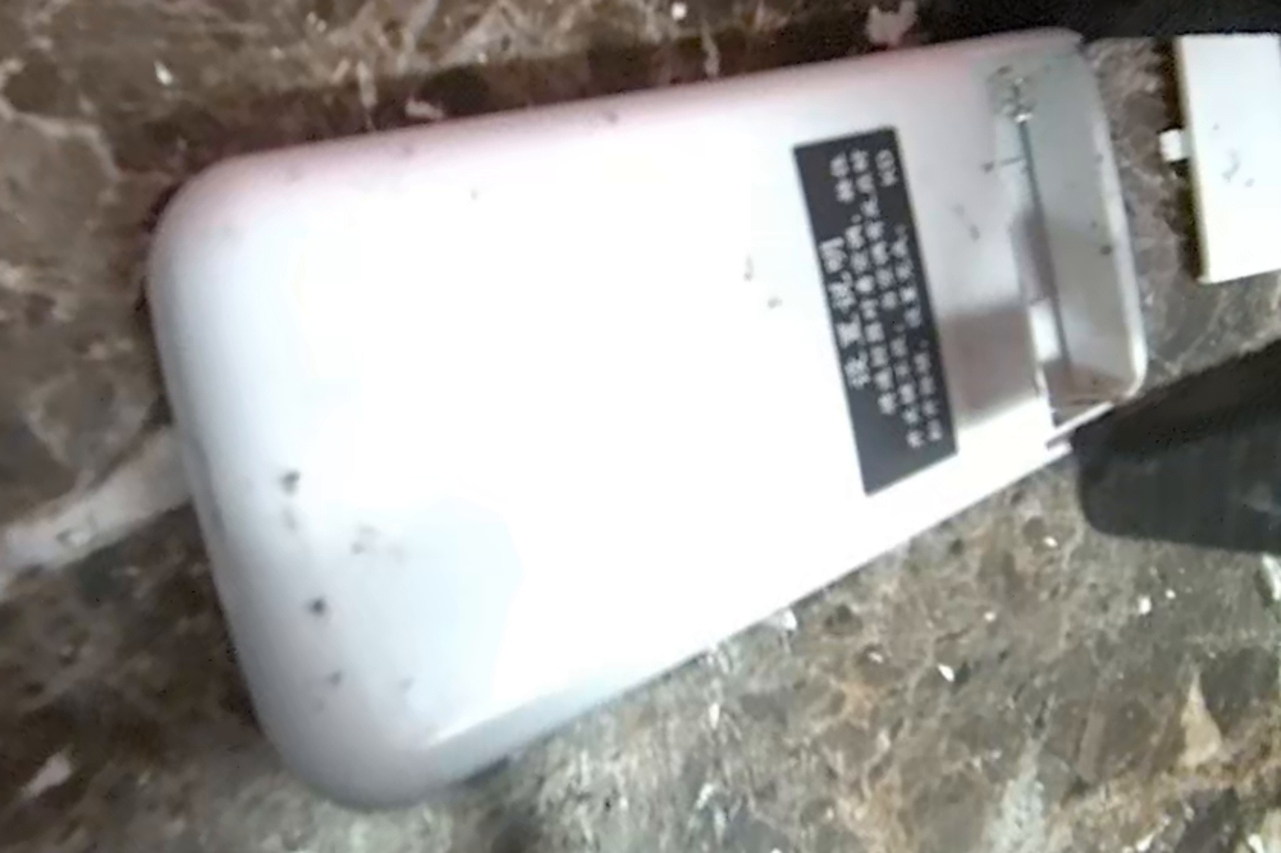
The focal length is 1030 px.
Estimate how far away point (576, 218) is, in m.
0.096
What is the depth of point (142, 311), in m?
0.092
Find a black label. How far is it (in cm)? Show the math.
Position in the image: (884, 328)
Opposite edges: (844, 138), (913, 472)
Size in the image = sqrt((913 - 844)^2 + (472 - 138)^2) = 341 px
True size: about 3.7 cm
Depth = focal length * true size / size in the image = 1030 * 3.7 / 341 = 11.2 cm
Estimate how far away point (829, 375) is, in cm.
11.2
